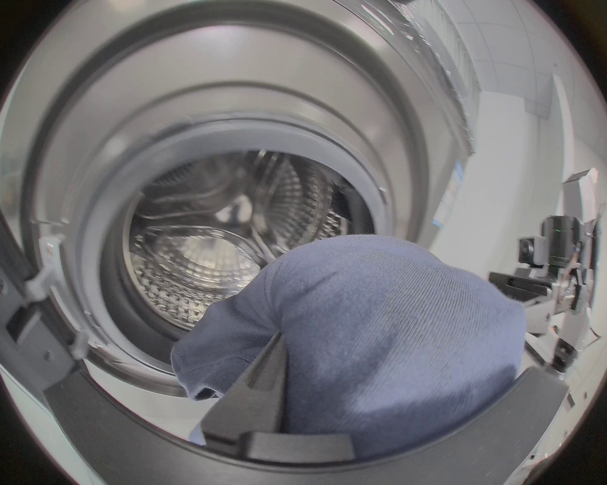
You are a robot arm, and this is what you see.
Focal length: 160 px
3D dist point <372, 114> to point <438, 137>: 112 mm
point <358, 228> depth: 181 mm
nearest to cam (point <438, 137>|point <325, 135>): Point <325, 135>
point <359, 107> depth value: 97 mm
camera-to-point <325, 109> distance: 91 mm
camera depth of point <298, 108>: 85 mm
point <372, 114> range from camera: 103 mm
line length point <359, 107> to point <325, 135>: 40 mm
